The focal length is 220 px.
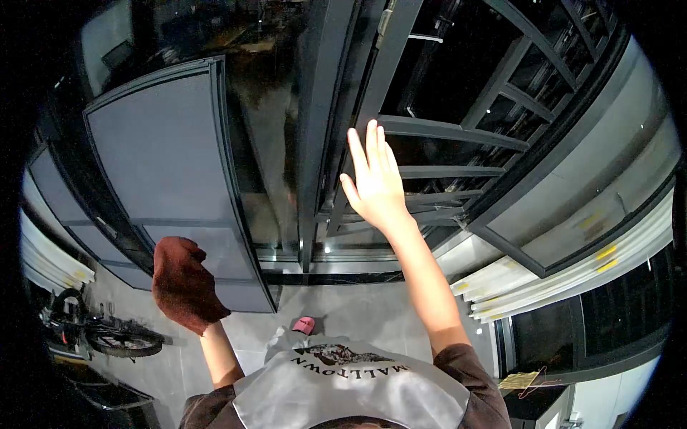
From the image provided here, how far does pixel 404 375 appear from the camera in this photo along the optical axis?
0.738 feet

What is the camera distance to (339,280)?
1.342 m

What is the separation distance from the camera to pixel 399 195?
31.1cm

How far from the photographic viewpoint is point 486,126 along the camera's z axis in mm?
581

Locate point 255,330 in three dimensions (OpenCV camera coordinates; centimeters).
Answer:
(-59.9, 66.6, 110.5)

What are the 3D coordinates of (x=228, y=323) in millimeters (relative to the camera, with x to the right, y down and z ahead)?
(-725, 589, 1007)

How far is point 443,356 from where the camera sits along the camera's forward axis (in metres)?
0.258

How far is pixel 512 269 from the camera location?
3.319 ft

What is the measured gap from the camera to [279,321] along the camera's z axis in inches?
46.60

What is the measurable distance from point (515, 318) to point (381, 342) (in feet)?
3.607

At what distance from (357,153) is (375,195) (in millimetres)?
62

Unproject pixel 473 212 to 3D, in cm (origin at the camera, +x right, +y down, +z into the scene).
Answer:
(44.0, -3.2, 73.6)

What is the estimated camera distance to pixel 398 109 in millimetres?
965

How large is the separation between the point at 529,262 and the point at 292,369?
973 millimetres

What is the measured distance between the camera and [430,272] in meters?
0.312
